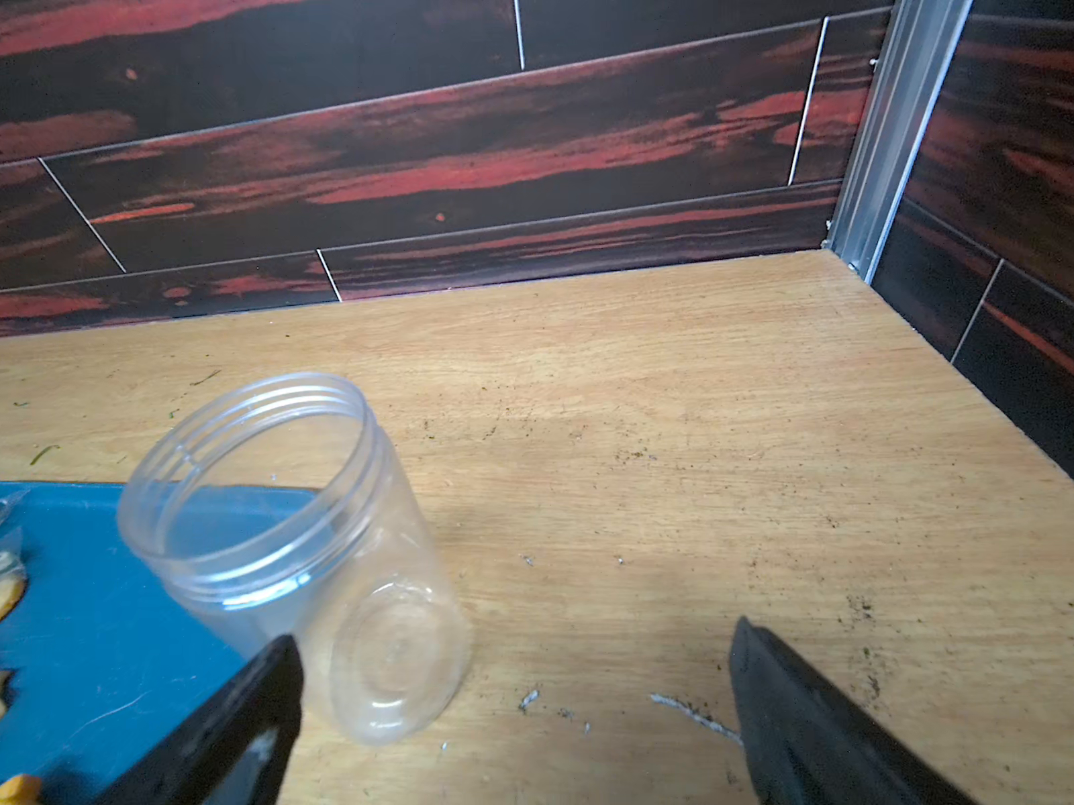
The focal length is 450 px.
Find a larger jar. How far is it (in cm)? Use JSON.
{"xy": [295, 526], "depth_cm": 10.3}
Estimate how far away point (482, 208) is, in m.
0.419
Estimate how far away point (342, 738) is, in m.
0.172
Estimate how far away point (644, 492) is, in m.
0.235
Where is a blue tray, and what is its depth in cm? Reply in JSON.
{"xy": [116, 661], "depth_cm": 20.7}
